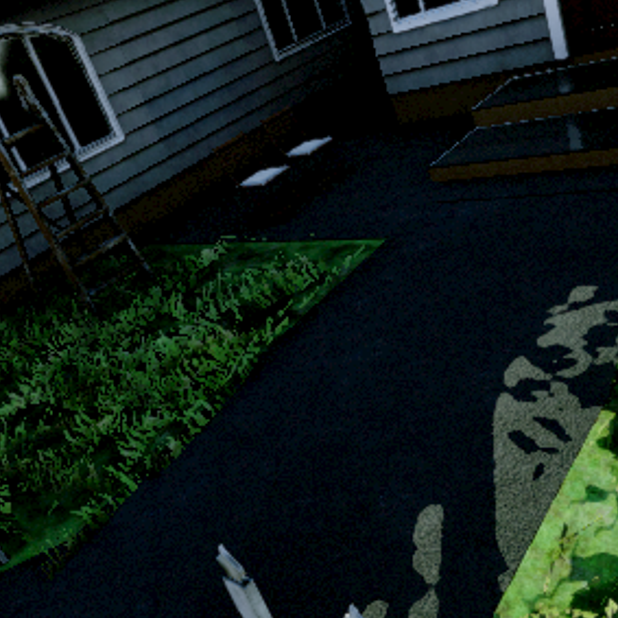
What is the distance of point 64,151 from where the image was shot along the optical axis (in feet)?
20.7

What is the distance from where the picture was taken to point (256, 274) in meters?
6.18

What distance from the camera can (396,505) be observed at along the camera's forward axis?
10.5 feet

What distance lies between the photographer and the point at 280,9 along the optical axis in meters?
10.5

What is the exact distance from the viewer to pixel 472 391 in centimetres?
370

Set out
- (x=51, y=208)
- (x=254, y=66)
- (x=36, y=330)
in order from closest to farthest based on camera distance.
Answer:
(x=36, y=330), (x=51, y=208), (x=254, y=66)

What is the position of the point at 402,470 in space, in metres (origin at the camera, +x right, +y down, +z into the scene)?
(0.44, 0.77, 3.39)

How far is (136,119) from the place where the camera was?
28.3 ft

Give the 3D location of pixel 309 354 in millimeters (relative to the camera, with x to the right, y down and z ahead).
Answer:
(-12, 300, 4626)

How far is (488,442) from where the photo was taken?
335 cm

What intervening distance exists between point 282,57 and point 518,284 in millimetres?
7185

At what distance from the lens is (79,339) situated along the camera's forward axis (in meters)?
6.28

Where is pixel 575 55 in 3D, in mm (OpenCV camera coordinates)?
(2723, -2615, 7299)

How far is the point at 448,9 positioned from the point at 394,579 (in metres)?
6.74

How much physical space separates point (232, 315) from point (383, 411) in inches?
84.2

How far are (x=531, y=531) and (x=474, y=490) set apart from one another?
0.34 metres

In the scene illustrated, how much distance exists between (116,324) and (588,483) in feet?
14.0

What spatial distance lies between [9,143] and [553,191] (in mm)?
4634

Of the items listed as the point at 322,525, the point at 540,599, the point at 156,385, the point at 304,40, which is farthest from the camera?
the point at 304,40

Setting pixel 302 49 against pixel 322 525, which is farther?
pixel 302 49

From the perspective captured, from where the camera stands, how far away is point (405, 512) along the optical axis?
316cm

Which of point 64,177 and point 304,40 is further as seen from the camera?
point 304,40

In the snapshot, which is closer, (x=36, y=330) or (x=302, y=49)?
(x=36, y=330)
